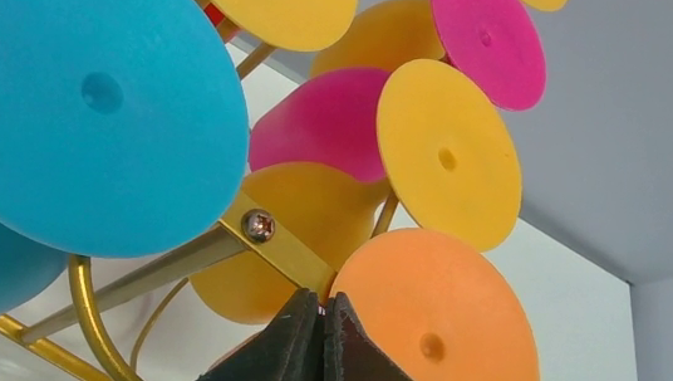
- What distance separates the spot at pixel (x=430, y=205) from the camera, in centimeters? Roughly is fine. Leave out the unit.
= 19
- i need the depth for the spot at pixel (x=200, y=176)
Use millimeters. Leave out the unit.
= 130
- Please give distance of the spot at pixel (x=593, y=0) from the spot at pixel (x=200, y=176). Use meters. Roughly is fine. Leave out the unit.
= 0.50
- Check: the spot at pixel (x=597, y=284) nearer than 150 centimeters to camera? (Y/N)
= Y
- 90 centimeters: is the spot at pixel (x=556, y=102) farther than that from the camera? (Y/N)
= N
